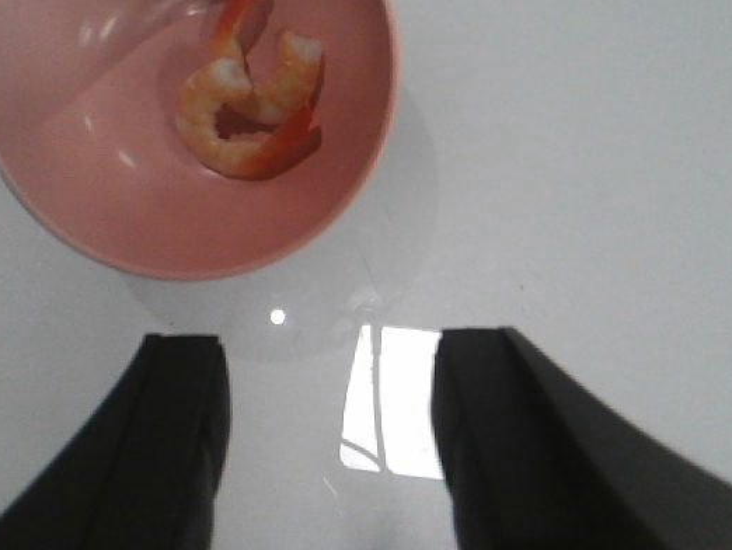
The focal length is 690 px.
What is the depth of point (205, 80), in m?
0.255
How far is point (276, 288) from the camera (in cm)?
27.7
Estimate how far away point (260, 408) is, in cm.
27.7
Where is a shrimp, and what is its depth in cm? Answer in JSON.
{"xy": [275, 101], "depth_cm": 25.6}
